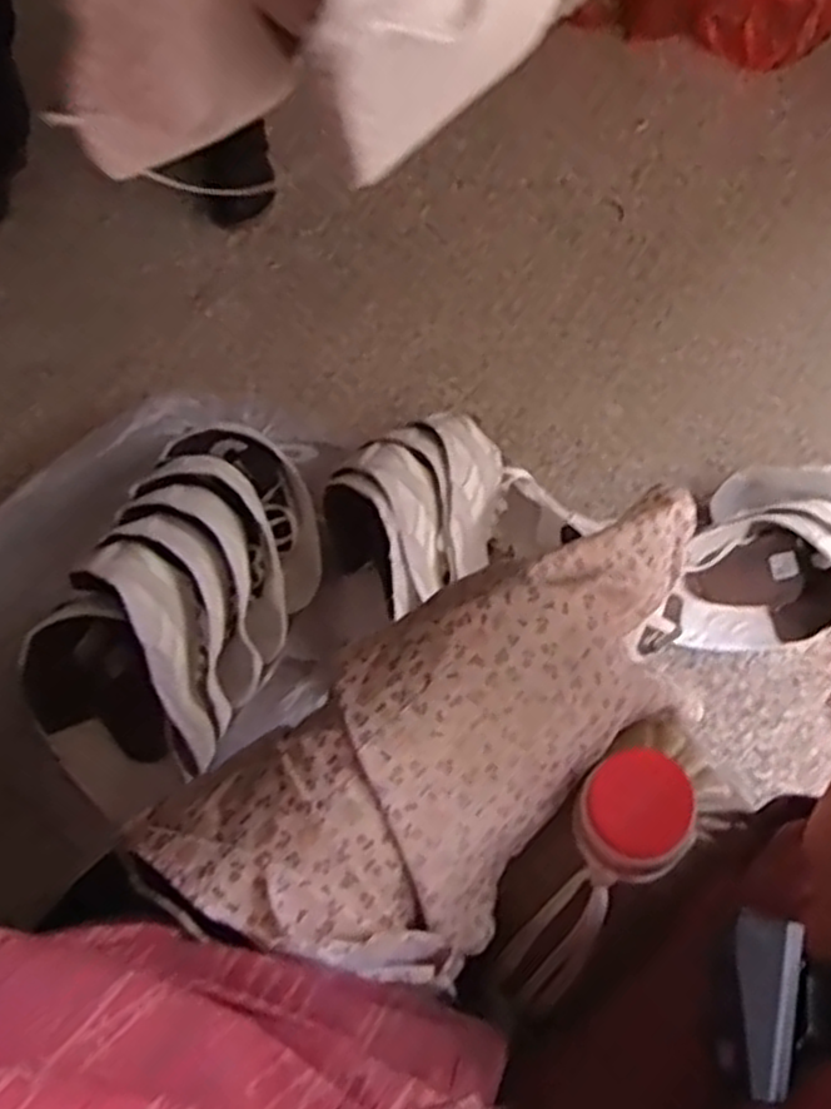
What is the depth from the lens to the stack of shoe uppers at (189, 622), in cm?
90.5
